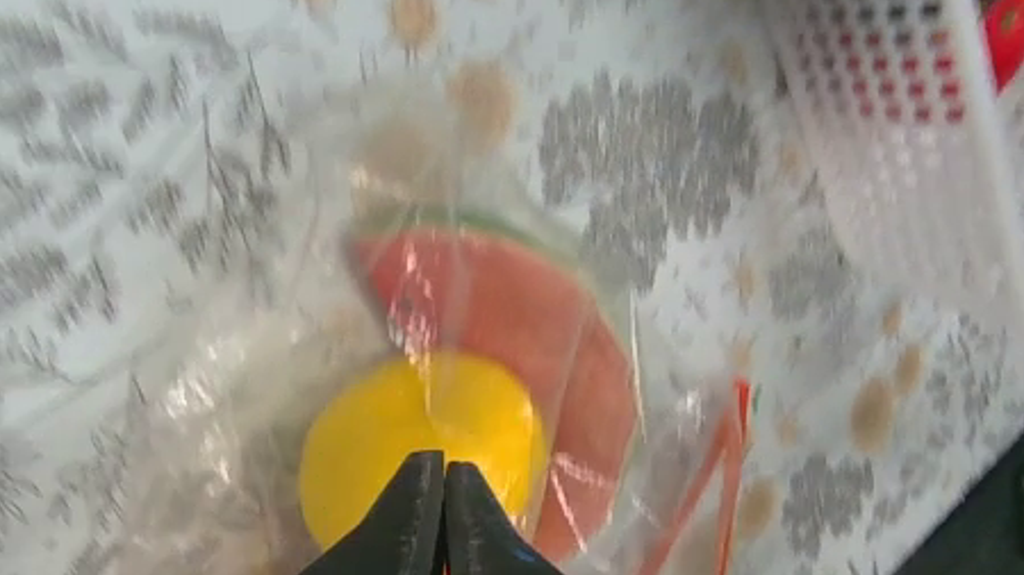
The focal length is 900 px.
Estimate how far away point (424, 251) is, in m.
0.291
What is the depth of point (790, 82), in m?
0.398
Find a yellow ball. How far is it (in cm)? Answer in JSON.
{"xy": [460, 405], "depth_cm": 26.4}
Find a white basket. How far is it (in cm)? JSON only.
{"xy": [997, 246], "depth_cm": 34.4}
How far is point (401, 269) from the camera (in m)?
0.291
